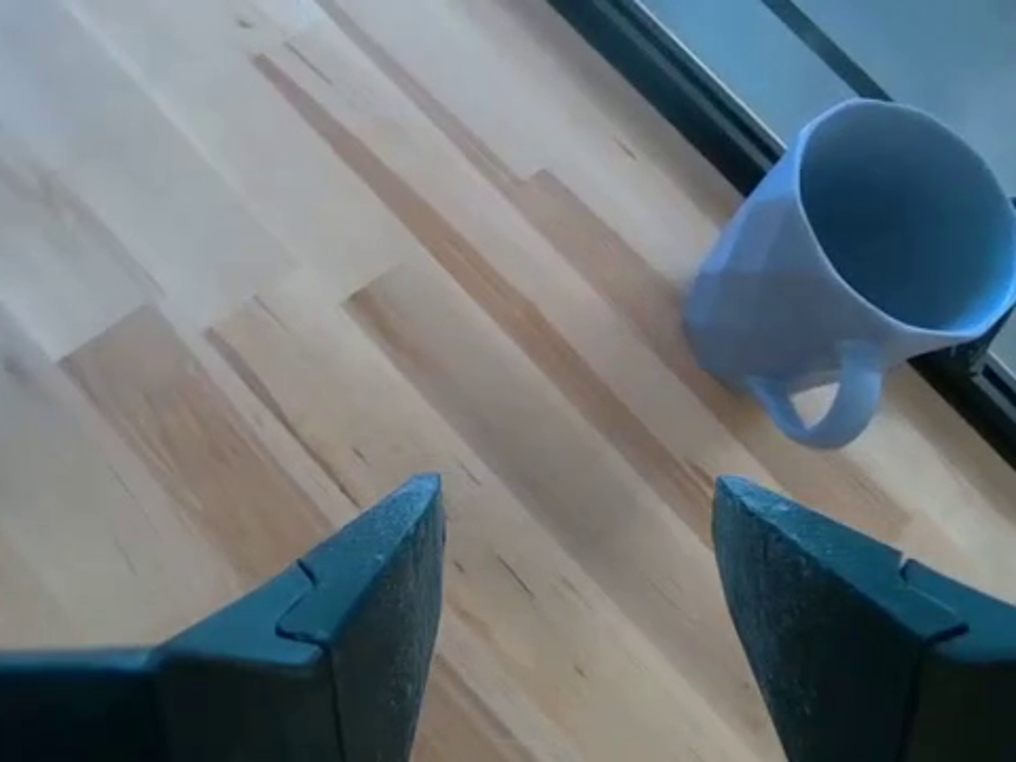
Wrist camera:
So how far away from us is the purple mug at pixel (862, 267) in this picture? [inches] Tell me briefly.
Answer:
The distance from the camera to the purple mug at pixel (862, 267) is 10.9 in.
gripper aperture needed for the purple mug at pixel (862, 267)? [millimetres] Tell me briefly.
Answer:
Measured across, the purple mug at pixel (862, 267) comes to 79 mm.
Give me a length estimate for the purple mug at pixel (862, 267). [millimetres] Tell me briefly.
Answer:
At its longest, the purple mug at pixel (862, 267) measures roughly 114 mm.
